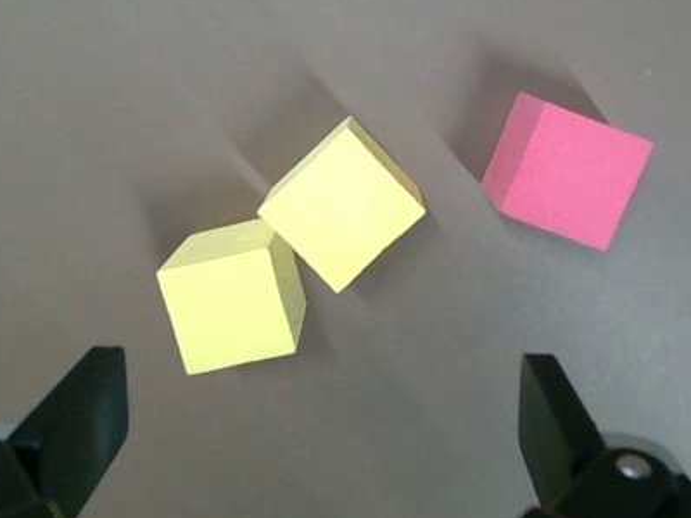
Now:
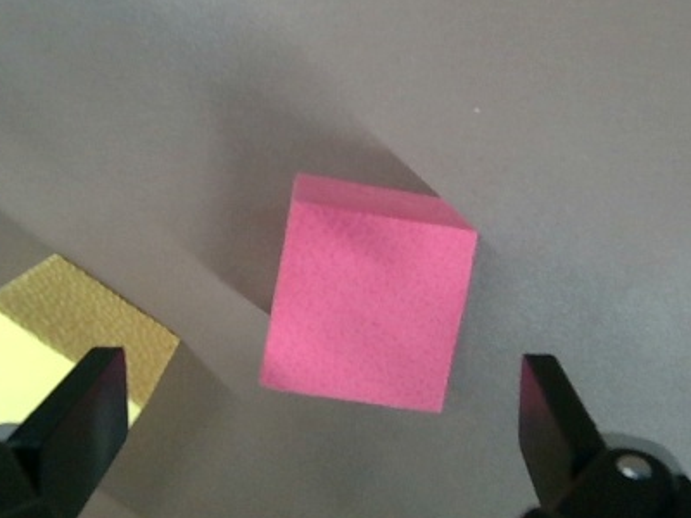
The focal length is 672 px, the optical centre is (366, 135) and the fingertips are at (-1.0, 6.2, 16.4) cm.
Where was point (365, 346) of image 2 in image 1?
[568, 198]
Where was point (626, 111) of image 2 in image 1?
out of view
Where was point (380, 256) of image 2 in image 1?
[588, 145]
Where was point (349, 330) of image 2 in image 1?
[562, 187]
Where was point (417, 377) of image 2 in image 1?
[596, 224]
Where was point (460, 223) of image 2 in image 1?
[642, 136]
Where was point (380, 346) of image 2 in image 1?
[578, 200]
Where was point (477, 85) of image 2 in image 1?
[650, 55]
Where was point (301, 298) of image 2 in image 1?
[538, 162]
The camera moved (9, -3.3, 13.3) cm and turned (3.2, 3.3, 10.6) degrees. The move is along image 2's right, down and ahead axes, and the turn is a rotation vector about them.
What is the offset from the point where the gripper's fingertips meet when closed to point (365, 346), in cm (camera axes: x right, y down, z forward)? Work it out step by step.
Same point in image 1: (568, 198)
Lens distortion: small
Without the rotation = (568, 198) rotated by (-3.2, -3.3, -10.6) degrees = (539, 200)
Disparity in x = 539 - 365 = 174 px
Pixels from centre = 539 - 366 = 173 px
Depth = (focal length · move right - pixels from centre · move ahead) / disparity = (672 · 9 - 173 · 13.3) / 174 = (6048 - 2300.9) / 174 = 3747.1 / 174 = 21.5 cm
Right of the camera = (x - centre x) · depth / focal length = (365 - 366) · 21.5 / 672 = 0.0 cm
Down from the camera = (y - centre y) · depth / focal length = (346 - 135) · 21.5 / 672 = 6.8 cm
Offset = (right, down, depth) - fingertips = (0.0, 6.8, 21.5) - (-1.0, 6.2, 16.4) = (1.0, 0.6, 5.1) cm
Is that point where the fingertips would close? no
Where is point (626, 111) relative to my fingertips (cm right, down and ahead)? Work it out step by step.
Same point in image 1: out of view, so can't triangulate
Depth by eye ≈ 27.3 cm
Right of the camera = (x - centre x) · depth / focal length = (626 - 366) · 27.3 / 672 = 10.6 cm
Down from the camera = (y - centre y) · depth / focal length = (111 - 135) · 27.3 / 672 = -1.0 cm
Offset = (right, down, depth) - fingertips = (10.6, -1.0, 27.3) - (-1.0, 6.2, 16.4) = (11.6, -7.2, 10.9) cm
Is that point where the fingertips would close? no
